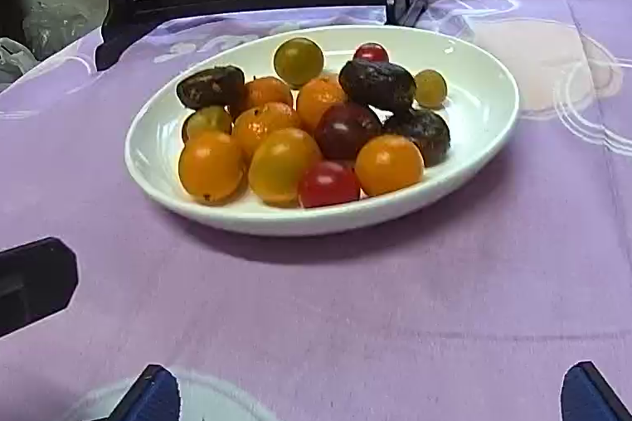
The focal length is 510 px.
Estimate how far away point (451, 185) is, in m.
0.24
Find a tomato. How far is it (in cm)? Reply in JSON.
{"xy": [325, 186], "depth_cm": 24.5}
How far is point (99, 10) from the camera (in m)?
1.24
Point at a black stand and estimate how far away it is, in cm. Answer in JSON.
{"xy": [136, 7], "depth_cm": 53.5}
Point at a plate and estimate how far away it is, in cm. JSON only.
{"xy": [482, 107], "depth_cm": 32.8}
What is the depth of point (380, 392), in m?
0.20
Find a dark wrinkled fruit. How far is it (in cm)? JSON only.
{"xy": [385, 84], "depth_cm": 26.9}
